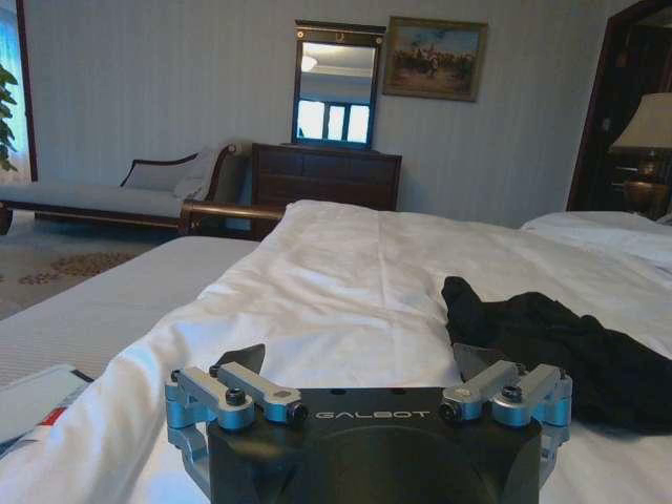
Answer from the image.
Estimate depth: the point at x=526, y=211.
It's about 12.1 feet away.
Estimate depth: the point at x=644, y=148.
It's about 7.3 feet away.
Estimate depth: the point at x=457, y=233.
It's about 4.3 feet away.
Estimate depth: the clothes at pixel x=557, y=336.
It's about 1.6 feet away.
Estimate depth: the point at x=114, y=170.
It's about 12.5 feet away.
